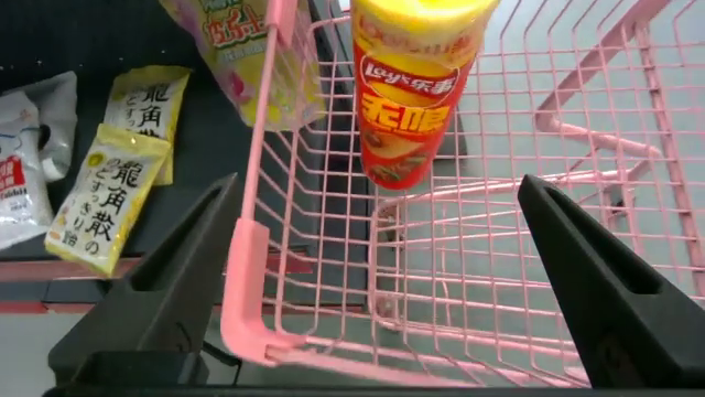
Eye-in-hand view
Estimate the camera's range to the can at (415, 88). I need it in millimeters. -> The depth is 188 millimeters.
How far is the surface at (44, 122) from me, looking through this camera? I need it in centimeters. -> Close to 53.5 centimeters.
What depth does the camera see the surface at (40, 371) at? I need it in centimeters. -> About 102.6 centimeters from the camera.
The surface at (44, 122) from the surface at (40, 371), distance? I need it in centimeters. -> 88.1 centimeters
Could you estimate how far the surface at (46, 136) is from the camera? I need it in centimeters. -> Depth: 53.7 centimeters.
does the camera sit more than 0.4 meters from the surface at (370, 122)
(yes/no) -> No.
